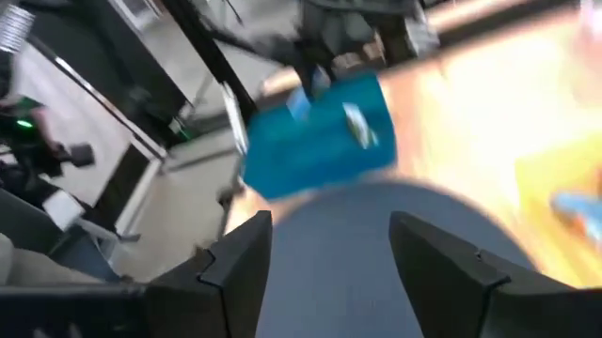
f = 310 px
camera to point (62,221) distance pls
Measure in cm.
roughly 120 cm
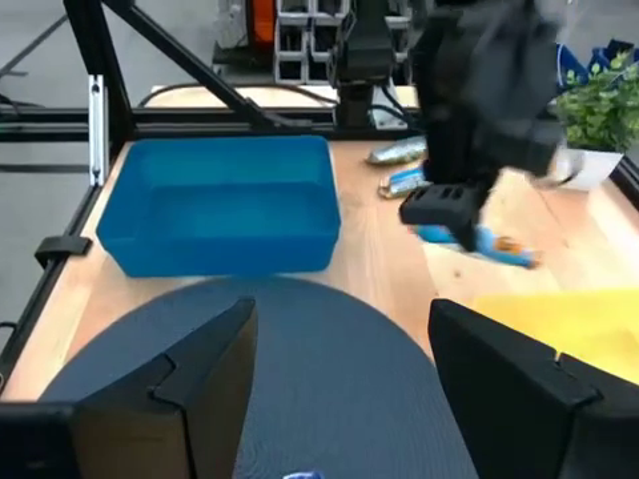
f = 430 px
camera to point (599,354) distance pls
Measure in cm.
roughly 43 cm
